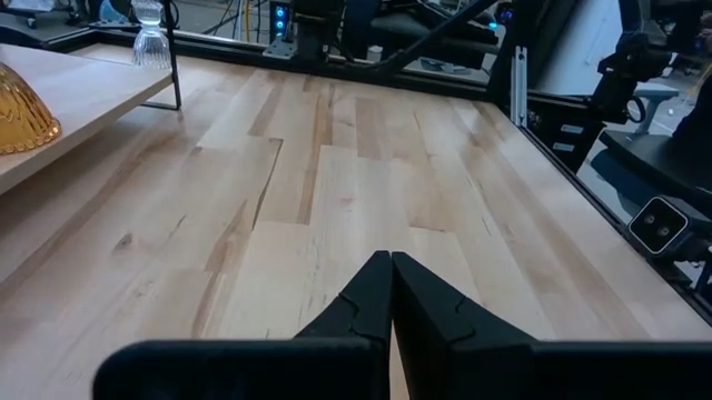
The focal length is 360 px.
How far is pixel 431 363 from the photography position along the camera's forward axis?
6.7 centimetres

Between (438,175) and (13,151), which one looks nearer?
(13,151)

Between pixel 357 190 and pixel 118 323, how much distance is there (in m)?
0.20

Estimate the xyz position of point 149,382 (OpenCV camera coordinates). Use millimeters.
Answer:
(-21, 18, 36)

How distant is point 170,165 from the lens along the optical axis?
0.30 meters

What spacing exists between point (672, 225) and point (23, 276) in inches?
19.60

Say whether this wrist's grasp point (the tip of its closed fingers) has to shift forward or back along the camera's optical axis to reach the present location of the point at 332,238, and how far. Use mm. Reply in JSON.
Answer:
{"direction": "forward", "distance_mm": 149}

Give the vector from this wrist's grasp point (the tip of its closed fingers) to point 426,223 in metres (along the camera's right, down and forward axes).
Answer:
(0.045, -0.003, 0.185)

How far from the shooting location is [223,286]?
20.7cm

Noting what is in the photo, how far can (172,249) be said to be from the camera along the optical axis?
22.2cm

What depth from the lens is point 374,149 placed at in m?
0.39

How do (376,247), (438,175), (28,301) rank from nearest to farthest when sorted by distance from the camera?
(28,301) < (376,247) < (438,175)

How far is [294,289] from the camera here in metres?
0.21

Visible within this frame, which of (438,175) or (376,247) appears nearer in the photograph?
(376,247)

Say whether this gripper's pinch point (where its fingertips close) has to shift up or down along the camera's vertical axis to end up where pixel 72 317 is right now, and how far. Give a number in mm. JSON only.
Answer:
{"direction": "down", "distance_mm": 37}

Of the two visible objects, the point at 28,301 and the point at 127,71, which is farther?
the point at 127,71

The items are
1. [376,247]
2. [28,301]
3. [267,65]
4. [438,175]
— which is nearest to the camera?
[28,301]

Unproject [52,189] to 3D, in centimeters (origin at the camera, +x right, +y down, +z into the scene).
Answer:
(-21.2, -1.0, 24.6)

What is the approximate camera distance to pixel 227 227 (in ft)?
0.81

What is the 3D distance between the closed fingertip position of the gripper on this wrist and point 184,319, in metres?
0.13

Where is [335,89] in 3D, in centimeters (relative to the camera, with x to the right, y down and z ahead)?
(-3.5, -17.2, 53.9)

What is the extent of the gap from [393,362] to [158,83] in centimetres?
31.7

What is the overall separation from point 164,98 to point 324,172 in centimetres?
22.1

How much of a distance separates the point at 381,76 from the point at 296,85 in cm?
16.3

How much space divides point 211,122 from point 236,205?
5.86 inches

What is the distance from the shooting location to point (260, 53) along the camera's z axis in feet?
1.91

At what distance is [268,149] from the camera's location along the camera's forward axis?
350 millimetres
